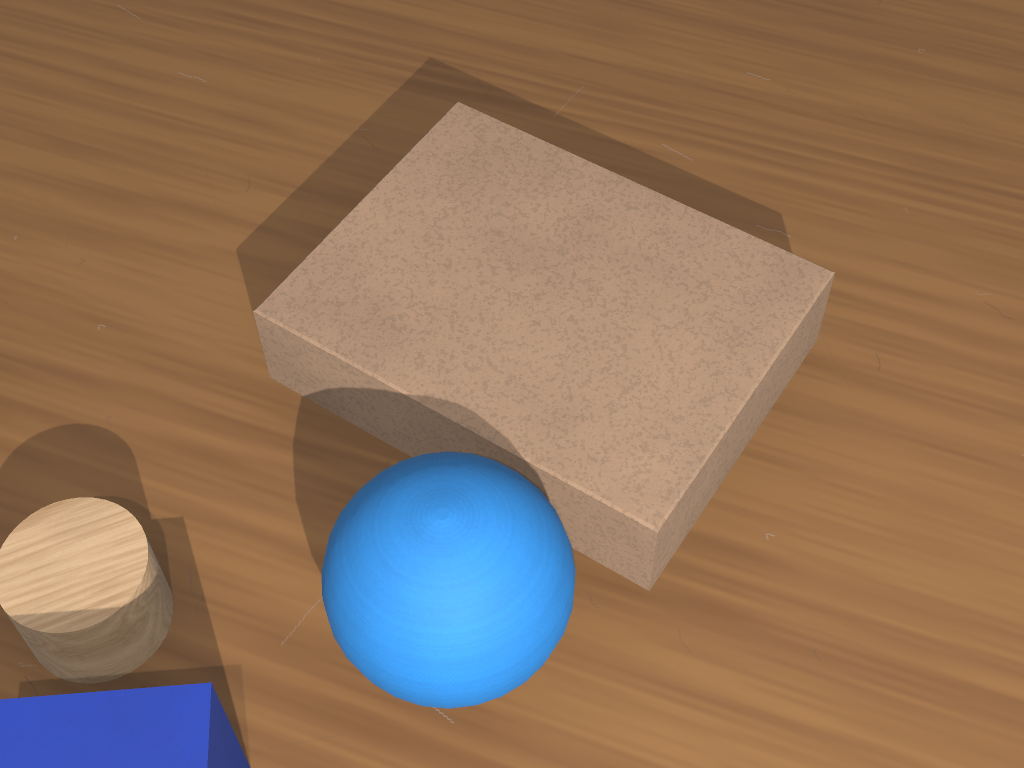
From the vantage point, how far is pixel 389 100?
524mm

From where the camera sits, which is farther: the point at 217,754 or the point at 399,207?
the point at 399,207

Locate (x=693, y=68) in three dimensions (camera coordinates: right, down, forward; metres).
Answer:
(0.069, -0.120, 0.532)

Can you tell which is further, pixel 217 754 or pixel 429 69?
pixel 429 69

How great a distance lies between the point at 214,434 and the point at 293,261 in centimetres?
7.3

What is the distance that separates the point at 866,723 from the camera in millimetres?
379

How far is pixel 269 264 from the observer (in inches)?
18.82

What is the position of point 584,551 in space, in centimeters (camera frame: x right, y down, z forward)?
(2.1, 4.9, 40.8)

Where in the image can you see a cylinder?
(85, 589)

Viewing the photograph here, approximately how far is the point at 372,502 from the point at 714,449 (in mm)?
100

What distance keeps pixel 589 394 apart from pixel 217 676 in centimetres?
13.1

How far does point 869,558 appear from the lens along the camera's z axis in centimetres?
40.9

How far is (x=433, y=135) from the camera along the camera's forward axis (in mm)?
463

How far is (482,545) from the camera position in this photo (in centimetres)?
34.0

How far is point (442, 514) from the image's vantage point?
0.34 meters

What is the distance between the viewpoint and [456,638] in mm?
338

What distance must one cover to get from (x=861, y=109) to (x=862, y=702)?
23.5cm

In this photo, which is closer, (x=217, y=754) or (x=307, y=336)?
(x=217, y=754)
